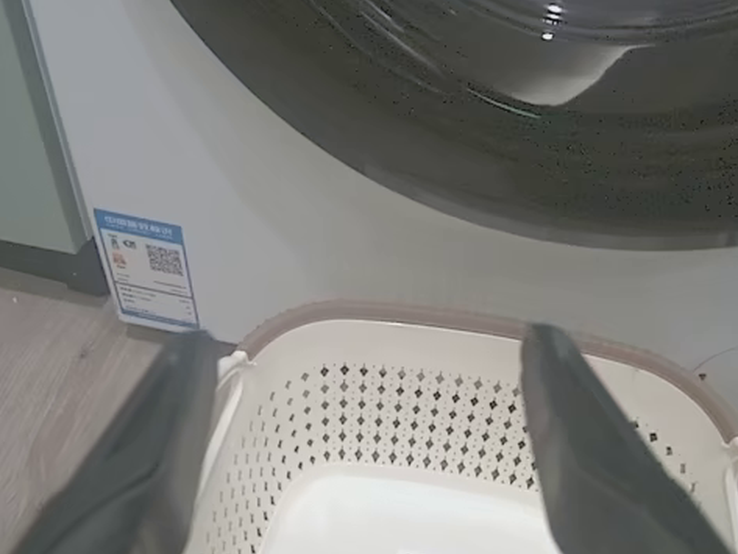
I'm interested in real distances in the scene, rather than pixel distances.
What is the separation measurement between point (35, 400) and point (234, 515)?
0.26m

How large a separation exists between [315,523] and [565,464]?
501 mm

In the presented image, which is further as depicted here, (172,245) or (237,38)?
(172,245)

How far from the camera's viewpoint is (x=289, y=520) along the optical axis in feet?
1.82

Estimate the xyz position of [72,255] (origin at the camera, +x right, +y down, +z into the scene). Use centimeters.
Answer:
(-25.0, -1.9, 65.7)

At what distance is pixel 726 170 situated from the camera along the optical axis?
0.39 meters

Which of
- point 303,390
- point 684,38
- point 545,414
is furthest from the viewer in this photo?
point 303,390

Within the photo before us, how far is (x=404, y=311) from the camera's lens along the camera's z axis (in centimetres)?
50.1

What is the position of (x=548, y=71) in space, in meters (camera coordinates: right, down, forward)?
(0.094, -0.107, 0.400)

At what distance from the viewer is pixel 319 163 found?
0.49 metres

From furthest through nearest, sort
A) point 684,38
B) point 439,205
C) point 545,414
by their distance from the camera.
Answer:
point 439,205, point 684,38, point 545,414

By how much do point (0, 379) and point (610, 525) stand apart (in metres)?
0.68

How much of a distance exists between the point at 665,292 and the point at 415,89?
218 mm

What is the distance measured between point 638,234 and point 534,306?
127 mm

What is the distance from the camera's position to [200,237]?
0.57 metres

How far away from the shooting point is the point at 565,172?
0.41m

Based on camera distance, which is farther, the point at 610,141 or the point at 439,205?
the point at 439,205

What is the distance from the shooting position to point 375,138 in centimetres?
42.7

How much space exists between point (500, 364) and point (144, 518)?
0.44m

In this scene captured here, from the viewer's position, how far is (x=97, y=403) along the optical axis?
0.64 m

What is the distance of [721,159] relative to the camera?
384mm

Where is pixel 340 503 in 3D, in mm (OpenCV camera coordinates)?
(-21, 169, 568)

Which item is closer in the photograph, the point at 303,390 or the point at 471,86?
the point at 471,86
